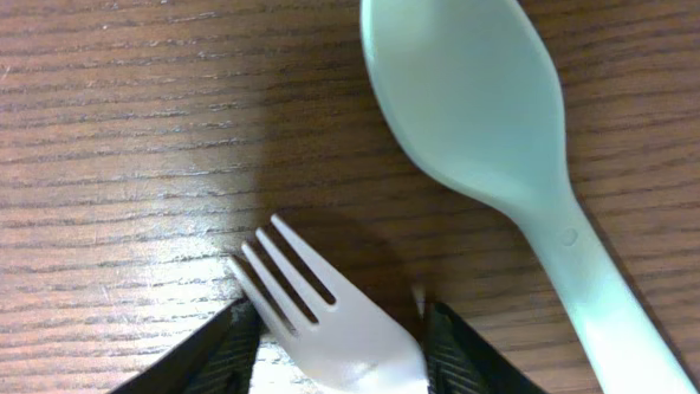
Query: How far does the surface at (448, 247) lie from the point of view of this shot? In cm, please. Reply in plain English.
Result: The photo places the surface at (448, 247) at a depth of 9.2cm.
Query: Tell me the distance from the viewpoint to the surface at (206, 25). In cm, please. Reply in plain English.
Result: The estimated depth of the surface at (206, 25) from the camera is 7.8cm.
Query: Can you measure the surface at (90, 121) to the surface at (390, 270)? In cm, please. Reply in plain English.
Result: The segment joining the surface at (90, 121) and the surface at (390, 270) has a length of 7.7cm.
Query: Camera-to-surface at (390, 270) range? In cm, please. Reply in plain English.
Result: Along the camera's viewing axis, the surface at (390, 270) is 9.4cm out.
Query: Looking at this photo, what's the depth of the surface at (313, 239)? In cm, please. Reply in plain English.
Result: In this image, the depth of the surface at (313, 239) is roughly 9.1cm.
